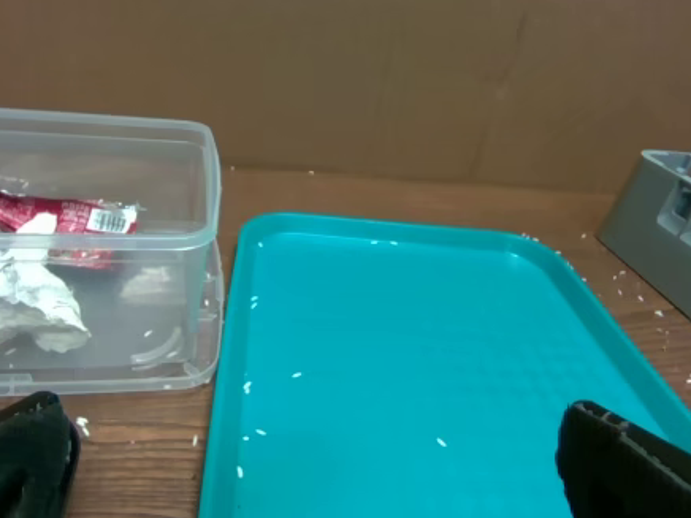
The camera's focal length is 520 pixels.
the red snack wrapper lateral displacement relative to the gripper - Left by 232 millimeters
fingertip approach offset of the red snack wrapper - 278 millimeters
